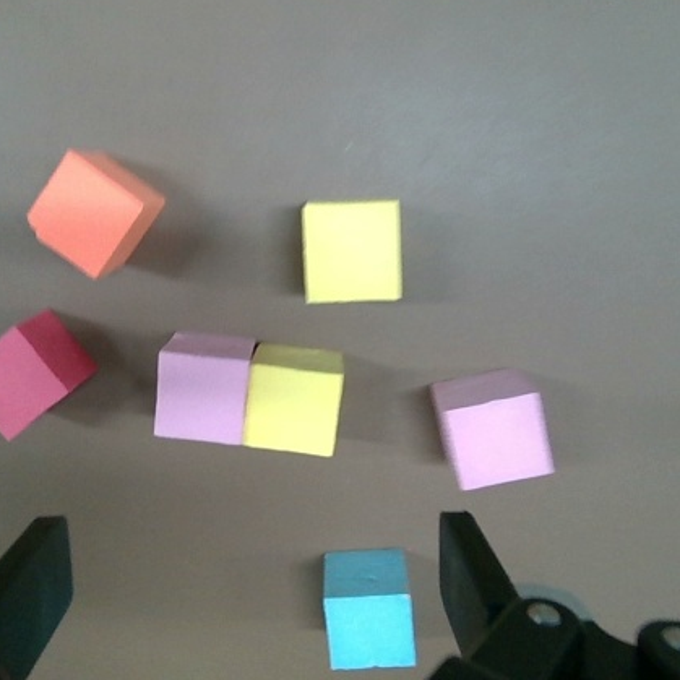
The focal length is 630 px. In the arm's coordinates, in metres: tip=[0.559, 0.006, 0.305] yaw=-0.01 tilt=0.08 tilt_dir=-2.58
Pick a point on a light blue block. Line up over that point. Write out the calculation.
Light blue block: at (367, 607)
Going straight down, the gripper lands at: (305, 309)
Gap right in the picture ≈ 0.043 m
Gap up in the picture ≈ -0.203 m
Picture right, in the arm's axes = (cos(yaw), sin(yaw)) = (cos(-0.01), sin(-0.01)) = (1.000, -0.010)
Picture up, in the arm's axes = (-sin(yaw), cos(yaw)) = (0.010, 1.000)
Move = gap right * picture right + gap up * picture up = 0.043 * (1.000, -0.010) + (-0.203) * (0.010, 1.000) = (0.041, -0.203) m
New position = tip + move = (0.559, 0.006) + (0.041, -0.203) = (0.600, -0.197) m
Distance to move = sqrt(0.041^2 + (-0.203)^2) = 0.207 m
Already lined up (within 0.02 m)? 0.207 >= 0.02, so no
